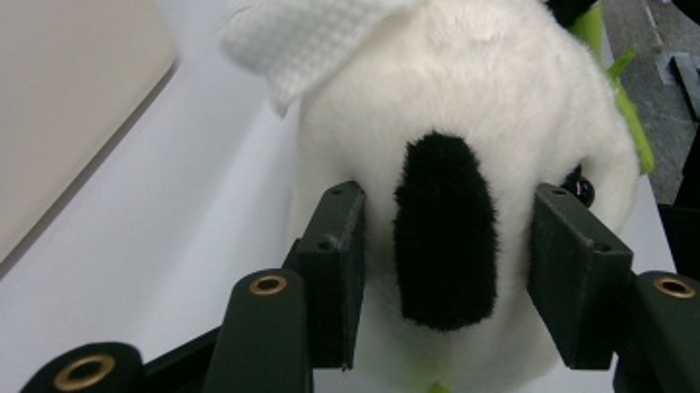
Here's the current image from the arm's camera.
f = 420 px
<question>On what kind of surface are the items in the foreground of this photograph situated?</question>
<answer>A smooth white surface</answer>
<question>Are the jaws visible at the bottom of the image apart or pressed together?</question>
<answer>Apart</answer>
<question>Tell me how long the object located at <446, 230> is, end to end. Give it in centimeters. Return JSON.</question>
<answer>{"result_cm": 4.5}</answer>
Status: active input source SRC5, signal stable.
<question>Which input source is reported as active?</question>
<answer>The active input source is SRC5.</answer>
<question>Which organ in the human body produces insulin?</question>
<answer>The pancreas</answer>
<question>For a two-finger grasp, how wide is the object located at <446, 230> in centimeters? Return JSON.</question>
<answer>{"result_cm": 2.1}</answer>
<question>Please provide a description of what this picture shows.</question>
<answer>A white plush toy with an elongated black nose is positioned between the two dark fingers of a gripper, with a pale textured item and some green parts visible near its head.</answer>
